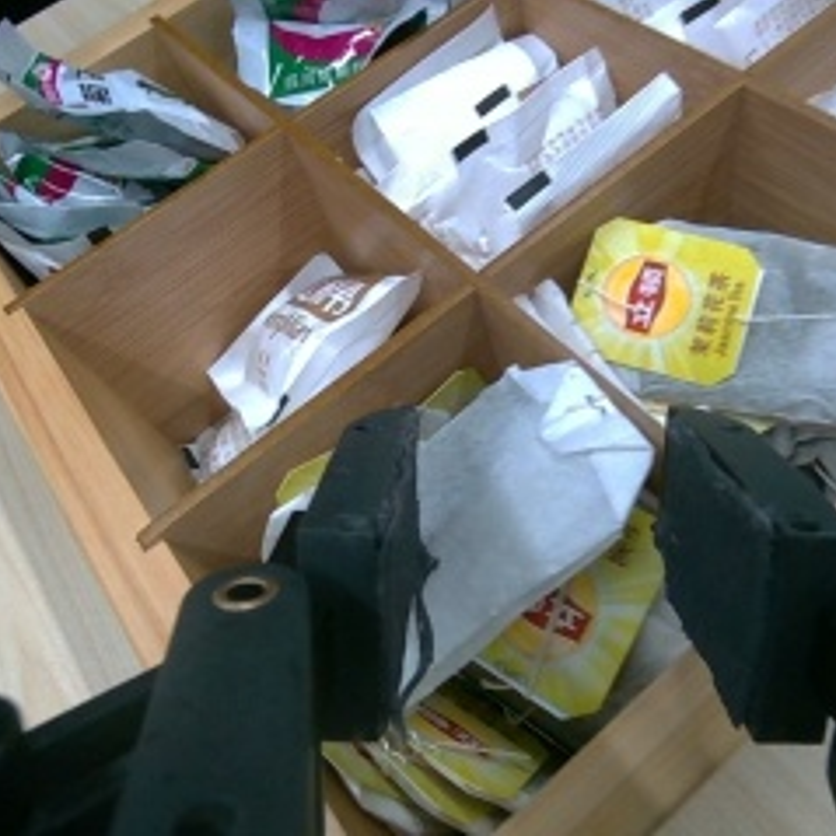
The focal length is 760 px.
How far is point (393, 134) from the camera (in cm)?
17.4
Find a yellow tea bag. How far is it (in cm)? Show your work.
Position in the image: (669, 281)
Edge pixels: (583, 280), (746, 321)
Apparent span = √((746 − 583)² + (321 − 280)²) = 168 px
Actual span ≈ 3.1 cm
Depth = focal length × actual span / apparent span = 760 × 3.1 / 168 = 14.0 cm
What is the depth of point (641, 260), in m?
0.14
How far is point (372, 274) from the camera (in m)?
0.17
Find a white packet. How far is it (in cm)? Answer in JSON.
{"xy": [334, 313], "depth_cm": 15.9}
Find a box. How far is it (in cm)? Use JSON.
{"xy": [103, 337], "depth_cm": 17.1}
